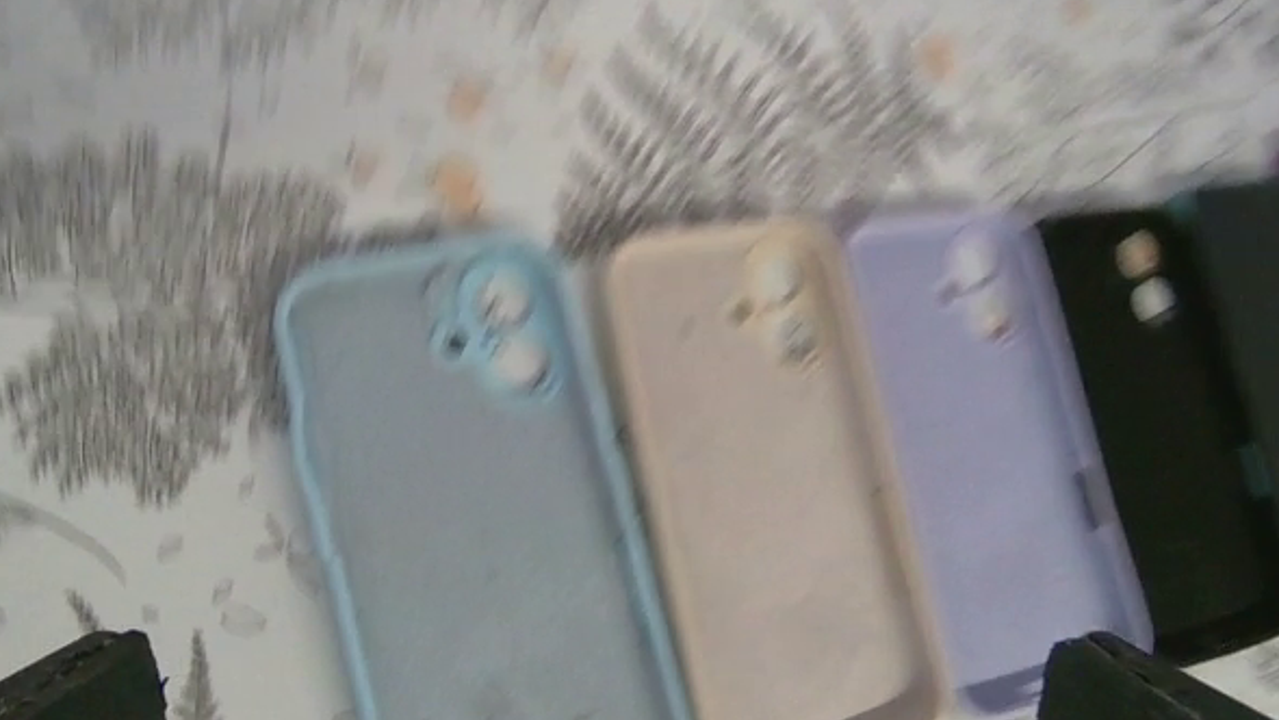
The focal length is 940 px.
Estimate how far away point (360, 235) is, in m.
0.247
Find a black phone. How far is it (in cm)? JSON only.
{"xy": [1254, 226], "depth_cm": 35.2}
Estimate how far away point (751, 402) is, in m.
0.272
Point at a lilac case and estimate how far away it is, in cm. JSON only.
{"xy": [1017, 532], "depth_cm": 29.0}
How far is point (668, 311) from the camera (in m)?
0.271
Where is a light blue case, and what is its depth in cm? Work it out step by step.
Location: (456, 454)
Edge pixels: (331, 587), (633, 512)
Apparent size = √((633 - 331)² + (587 - 512)²) = 311 px
Physical size ≈ 8.1 cm
Distance from the camera = focal length × physical size / apparent size = 940 × 8.1 / 311 = 24.5 cm
